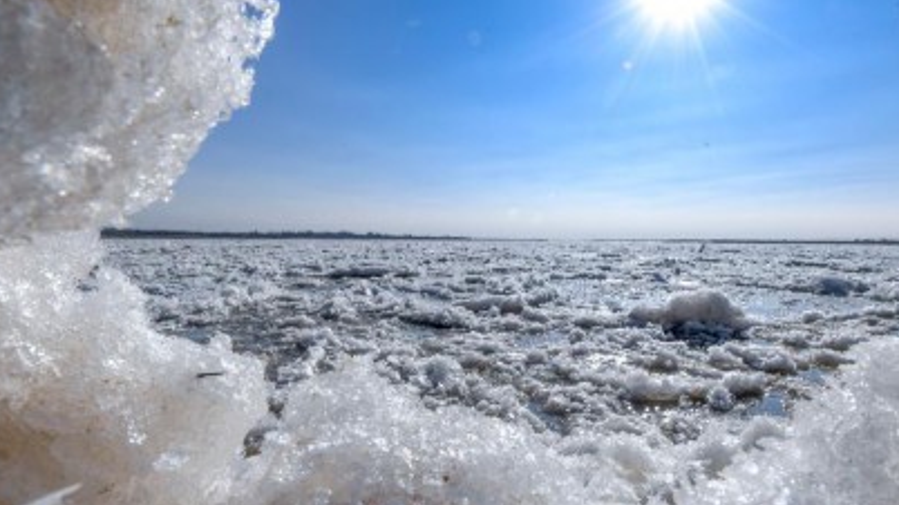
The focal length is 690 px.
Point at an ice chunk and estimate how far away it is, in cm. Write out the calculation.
Location: (696, 316)
Edge pixels: (629, 313), (750, 322)
Size in pixels = √((750 - 629)² + (322 - 313)²) = 121 px
Real size ≈ 70.0 cm
Depth = focal length · real size / size in pixels = 690 · 70.0 / 121 = 399.2 cm
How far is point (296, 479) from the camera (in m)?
1.36
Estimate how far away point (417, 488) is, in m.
1.35
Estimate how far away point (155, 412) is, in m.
1.37
